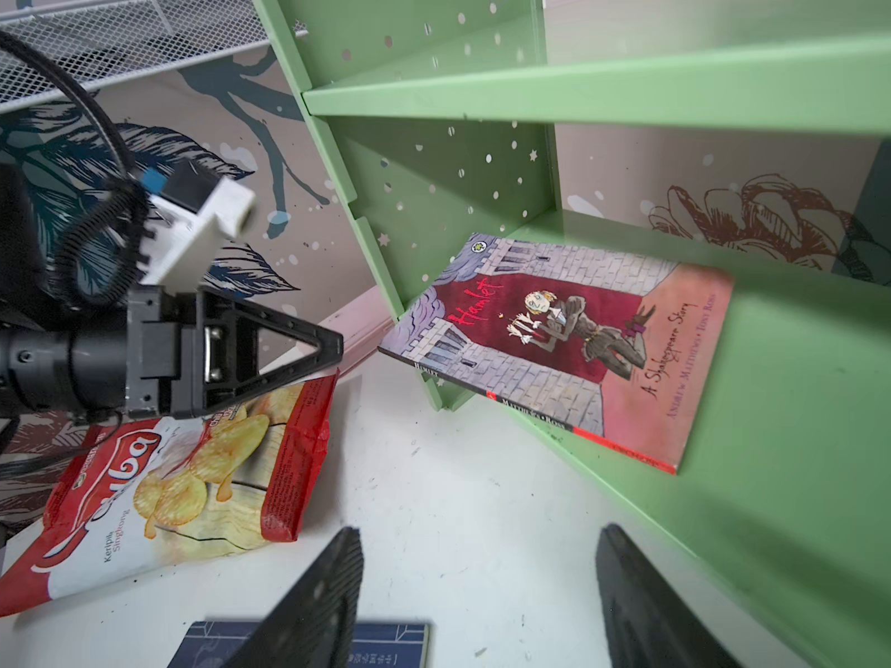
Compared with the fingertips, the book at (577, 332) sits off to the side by 5.8cm right.
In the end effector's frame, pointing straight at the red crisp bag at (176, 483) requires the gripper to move down.
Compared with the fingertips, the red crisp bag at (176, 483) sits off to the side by 26.2cm left.
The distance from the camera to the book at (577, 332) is 22.8cm.
